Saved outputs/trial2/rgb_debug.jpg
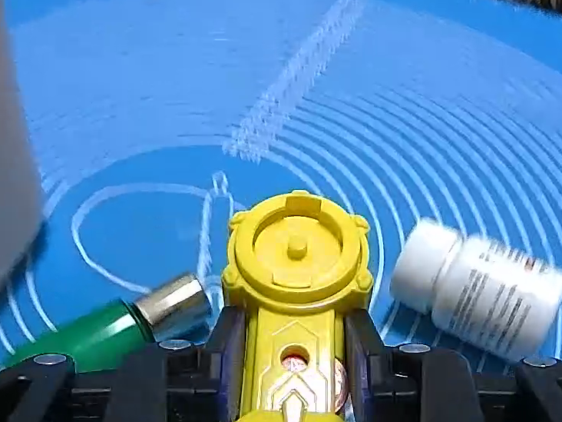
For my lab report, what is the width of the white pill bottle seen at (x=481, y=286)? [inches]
1.5
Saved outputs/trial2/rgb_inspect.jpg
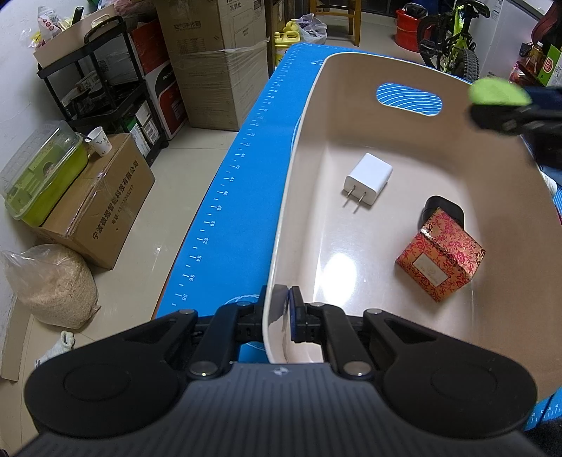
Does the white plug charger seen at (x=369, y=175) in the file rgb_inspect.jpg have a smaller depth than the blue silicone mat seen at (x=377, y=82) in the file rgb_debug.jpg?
Yes
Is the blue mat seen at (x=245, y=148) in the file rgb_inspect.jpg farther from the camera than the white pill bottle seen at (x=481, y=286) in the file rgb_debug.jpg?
Yes
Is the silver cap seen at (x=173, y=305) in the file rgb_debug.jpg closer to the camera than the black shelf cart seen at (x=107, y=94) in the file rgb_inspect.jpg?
Yes
